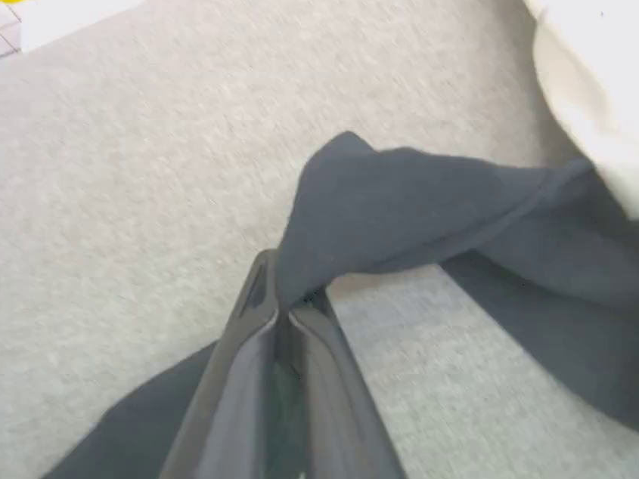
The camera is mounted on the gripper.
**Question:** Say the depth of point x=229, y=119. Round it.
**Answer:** 20 cm

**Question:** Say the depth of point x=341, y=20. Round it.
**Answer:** 22 cm

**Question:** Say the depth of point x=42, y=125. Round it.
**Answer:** 20 cm

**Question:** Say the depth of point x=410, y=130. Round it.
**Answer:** 19 cm

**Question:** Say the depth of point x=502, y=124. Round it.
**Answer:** 19 cm

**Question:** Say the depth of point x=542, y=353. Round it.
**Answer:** 15 cm

